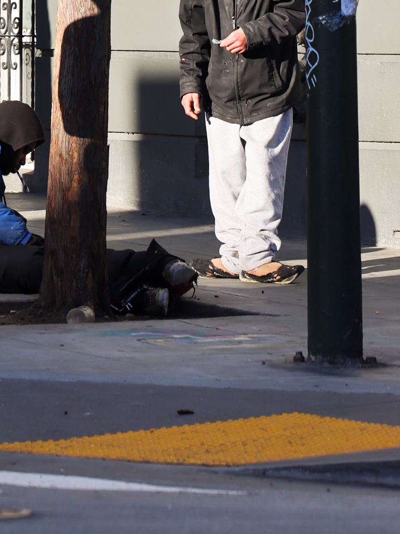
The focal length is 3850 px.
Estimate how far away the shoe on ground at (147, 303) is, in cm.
1789.1
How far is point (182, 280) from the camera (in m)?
17.984
